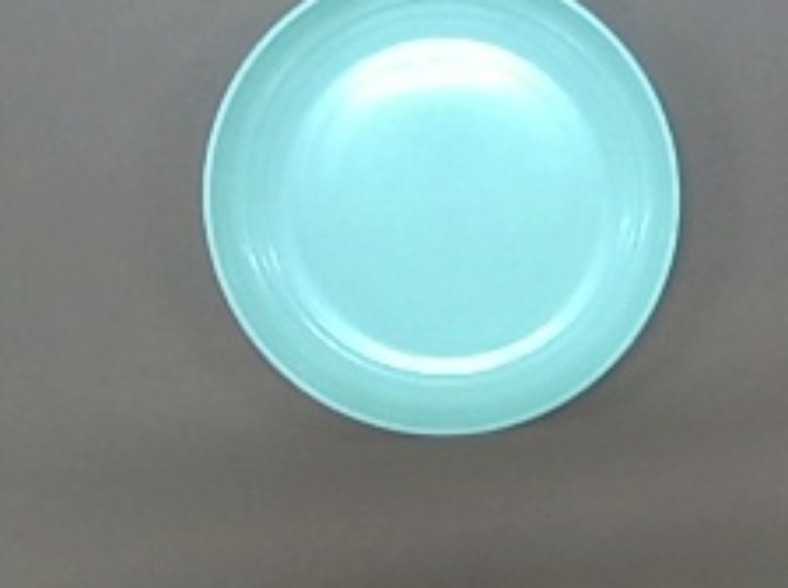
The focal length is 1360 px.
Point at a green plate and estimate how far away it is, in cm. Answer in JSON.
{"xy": [443, 169], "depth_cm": 57.9}
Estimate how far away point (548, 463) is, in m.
0.602
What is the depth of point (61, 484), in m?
0.600
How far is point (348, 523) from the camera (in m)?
0.604
